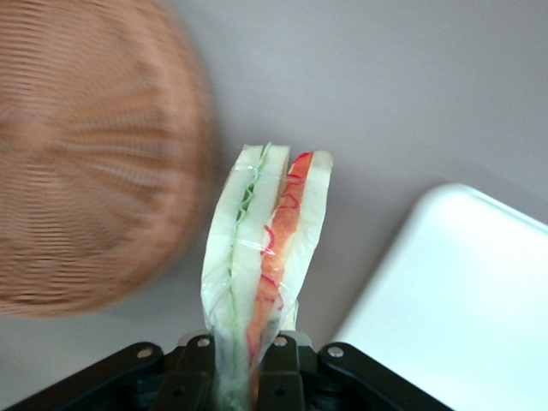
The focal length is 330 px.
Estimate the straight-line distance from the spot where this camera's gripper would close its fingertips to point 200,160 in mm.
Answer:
137

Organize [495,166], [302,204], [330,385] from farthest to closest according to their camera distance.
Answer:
1. [495,166]
2. [302,204]
3. [330,385]

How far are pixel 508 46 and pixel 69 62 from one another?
337 mm

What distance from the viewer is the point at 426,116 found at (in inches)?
10.54

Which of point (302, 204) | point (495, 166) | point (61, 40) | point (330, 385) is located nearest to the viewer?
point (330, 385)

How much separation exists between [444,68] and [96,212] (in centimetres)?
31.2

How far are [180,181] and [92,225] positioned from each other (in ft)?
0.313

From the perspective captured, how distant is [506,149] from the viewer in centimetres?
27.2

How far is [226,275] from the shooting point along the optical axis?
0.394 ft

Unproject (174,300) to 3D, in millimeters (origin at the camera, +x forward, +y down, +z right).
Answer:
(325, 89, -100)

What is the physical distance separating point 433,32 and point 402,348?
0.283m

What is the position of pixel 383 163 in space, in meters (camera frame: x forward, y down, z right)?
(0.280, -0.040, 0.090)

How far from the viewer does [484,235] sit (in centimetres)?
29.1

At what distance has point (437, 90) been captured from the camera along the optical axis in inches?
10.31

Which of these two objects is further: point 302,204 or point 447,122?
point 447,122

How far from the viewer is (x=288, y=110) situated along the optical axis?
0.887 feet

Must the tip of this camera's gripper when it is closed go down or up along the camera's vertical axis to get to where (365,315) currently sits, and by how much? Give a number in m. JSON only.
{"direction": "down", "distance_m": 0.049}

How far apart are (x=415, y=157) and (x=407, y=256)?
0.089 m

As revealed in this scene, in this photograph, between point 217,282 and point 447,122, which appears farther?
point 447,122

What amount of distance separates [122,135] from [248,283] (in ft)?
0.694

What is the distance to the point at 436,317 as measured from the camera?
0.316 metres

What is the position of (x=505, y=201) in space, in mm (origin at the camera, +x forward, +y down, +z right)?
(284, -7, 198)

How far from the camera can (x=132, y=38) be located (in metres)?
0.248

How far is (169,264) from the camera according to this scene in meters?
0.314

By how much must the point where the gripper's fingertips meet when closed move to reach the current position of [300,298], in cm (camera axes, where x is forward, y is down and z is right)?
(15.6, 3.3, 3.5)

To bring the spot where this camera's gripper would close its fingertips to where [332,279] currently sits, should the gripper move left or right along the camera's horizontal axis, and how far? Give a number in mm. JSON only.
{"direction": "right", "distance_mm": 65}
